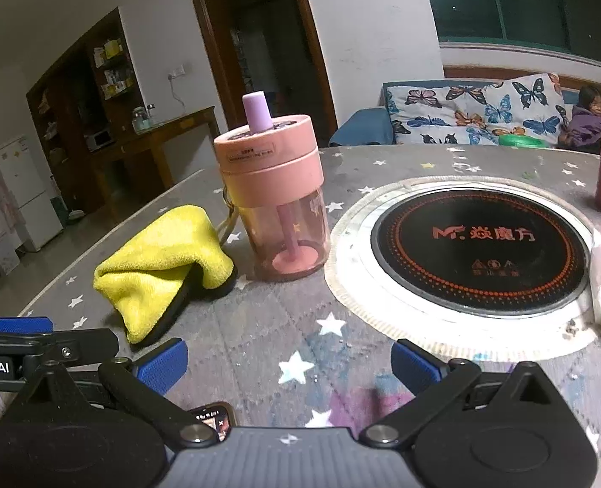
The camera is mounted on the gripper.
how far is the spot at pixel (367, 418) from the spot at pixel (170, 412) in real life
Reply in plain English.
From the spot at pixel (170, 412) to the spot at pixel (367, 418) it is 128 millimetres.
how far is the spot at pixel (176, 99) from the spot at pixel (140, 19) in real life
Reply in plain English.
From the spot at pixel (140, 19) to the spot at pixel (176, 99) it is 925 millimetres.
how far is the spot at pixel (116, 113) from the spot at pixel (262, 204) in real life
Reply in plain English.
From the spot at pixel (262, 204) to the spot at pixel (116, 113) it is 3496 millimetres.
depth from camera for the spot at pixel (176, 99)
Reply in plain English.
The range from the camera to the spot at pixel (176, 99) is 2397 millimetres.
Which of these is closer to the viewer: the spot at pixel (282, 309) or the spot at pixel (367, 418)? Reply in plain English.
Checking the spot at pixel (282, 309) against the spot at pixel (367, 418), the one with less depth is the spot at pixel (367, 418).
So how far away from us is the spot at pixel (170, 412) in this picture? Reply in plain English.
The spot at pixel (170, 412) is at a depth of 58 millimetres.
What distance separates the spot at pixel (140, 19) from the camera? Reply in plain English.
The scene depth at the spot at pixel (140, 19) is 2037 millimetres.
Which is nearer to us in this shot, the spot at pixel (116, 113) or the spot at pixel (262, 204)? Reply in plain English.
Between the spot at pixel (262, 204) and the spot at pixel (116, 113), the nearer to the camera turns out to be the spot at pixel (262, 204).
